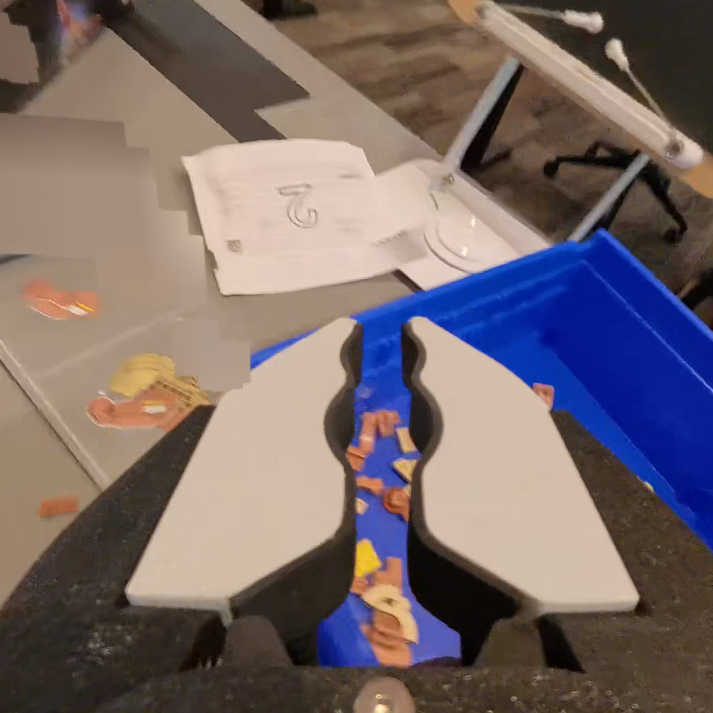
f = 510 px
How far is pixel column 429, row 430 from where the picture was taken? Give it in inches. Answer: Somewhere near 3.7 in.
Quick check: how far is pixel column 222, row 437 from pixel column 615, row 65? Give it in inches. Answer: Around 16.2 in, point to point.
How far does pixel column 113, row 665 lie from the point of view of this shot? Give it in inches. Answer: Maybe 2.3 in.
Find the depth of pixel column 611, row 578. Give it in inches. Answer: That's 2.5 in.
